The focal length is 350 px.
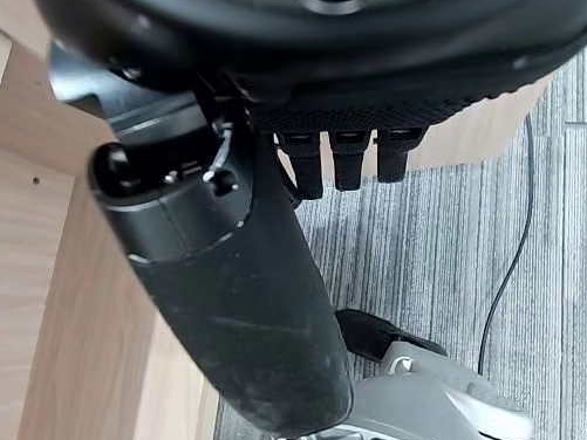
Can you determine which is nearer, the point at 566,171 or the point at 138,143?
the point at 138,143

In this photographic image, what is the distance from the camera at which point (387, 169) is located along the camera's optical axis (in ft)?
0.46

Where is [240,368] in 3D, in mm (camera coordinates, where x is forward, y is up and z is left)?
(89, -38, 13)

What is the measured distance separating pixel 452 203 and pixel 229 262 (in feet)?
1.94

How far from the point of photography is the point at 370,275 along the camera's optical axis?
0.61 metres

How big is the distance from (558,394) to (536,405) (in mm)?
35

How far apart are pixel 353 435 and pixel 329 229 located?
501 millimetres

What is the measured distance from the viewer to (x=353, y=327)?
0.56 meters

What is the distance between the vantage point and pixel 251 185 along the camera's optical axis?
0.07 m

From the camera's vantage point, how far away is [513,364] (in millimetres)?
521

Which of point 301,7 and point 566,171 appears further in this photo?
point 566,171

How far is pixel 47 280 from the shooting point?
0.63 meters

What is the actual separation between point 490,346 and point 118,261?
2.098 feet

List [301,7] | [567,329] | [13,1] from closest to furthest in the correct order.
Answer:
1. [301,7]
2. [13,1]
3. [567,329]

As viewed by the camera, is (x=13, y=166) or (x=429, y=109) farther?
(x=13, y=166)

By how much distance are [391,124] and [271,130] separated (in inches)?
0.96

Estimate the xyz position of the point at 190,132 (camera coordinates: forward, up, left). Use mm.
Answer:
(62, 15, 18)

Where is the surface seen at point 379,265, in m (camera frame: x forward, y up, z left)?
(0.606, -0.079, -0.149)

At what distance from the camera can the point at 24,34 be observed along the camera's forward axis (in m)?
0.25

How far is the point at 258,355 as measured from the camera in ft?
0.29

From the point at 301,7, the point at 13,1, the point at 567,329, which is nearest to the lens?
the point at 301,7

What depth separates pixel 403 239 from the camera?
0.60m
